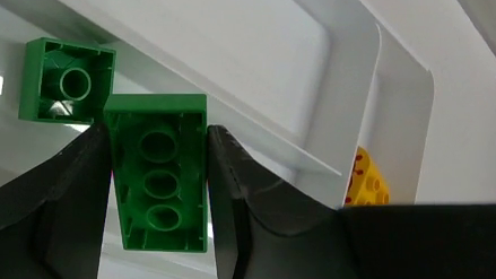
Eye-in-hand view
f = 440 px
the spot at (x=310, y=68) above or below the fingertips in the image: above
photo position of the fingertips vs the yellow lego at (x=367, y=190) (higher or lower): higher
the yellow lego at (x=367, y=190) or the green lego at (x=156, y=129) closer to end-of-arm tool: green lego
